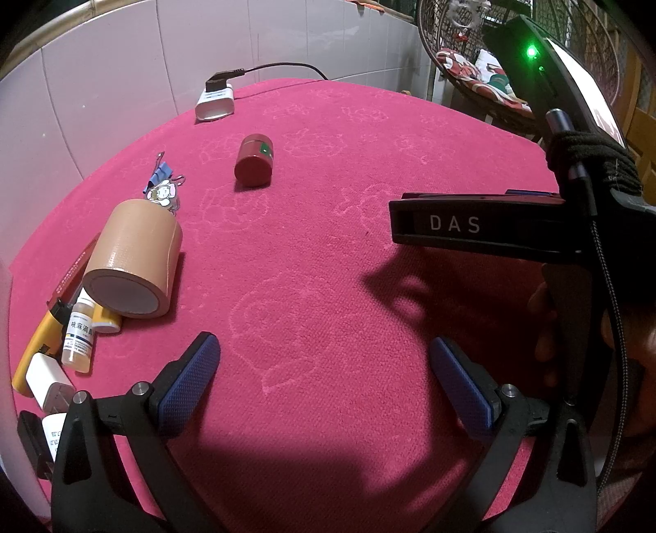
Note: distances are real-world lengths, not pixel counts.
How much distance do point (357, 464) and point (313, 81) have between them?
52.9cm

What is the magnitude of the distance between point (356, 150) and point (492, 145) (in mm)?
177

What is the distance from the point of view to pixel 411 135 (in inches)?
9.17

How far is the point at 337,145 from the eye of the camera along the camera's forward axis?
0.716ft

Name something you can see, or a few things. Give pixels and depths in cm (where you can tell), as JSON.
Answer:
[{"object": "orange-yellow marker-like tube", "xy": [38, 340]}, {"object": "white plug-in charger block", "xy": [46, 383]}, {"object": "cartoon-flower charm", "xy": [163, 195], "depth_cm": 16.1}, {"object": "green label", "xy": [265, 147], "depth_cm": 17.1}, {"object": "white label", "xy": [79, 336]}]

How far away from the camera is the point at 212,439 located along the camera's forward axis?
0.275 feet

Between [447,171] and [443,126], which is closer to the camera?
[447,171]

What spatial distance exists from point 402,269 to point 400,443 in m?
0.089

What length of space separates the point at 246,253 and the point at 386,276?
81 mm

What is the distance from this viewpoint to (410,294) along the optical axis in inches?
4.93

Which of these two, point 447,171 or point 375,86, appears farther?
point 375,86

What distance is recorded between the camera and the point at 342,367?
0.105 meters

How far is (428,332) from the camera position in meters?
0.113

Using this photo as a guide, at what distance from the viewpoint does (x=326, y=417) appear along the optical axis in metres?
0.092

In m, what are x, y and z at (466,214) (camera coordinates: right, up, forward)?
(0.051, 0.019, 0.078)

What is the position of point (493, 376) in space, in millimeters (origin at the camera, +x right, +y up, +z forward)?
(83, -53, 95)

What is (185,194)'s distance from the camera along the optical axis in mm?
182
